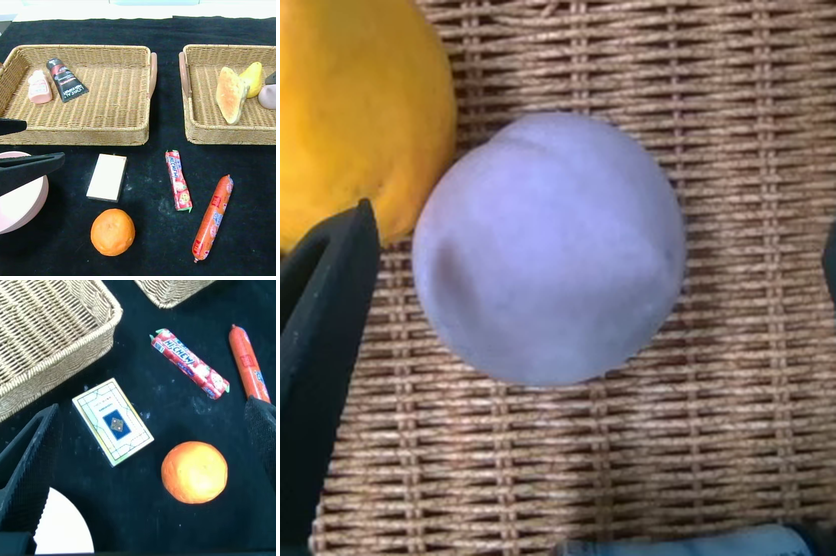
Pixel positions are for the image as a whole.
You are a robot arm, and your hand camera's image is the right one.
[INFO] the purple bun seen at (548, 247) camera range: 144 mm.
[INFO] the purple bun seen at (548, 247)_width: 66 mm.
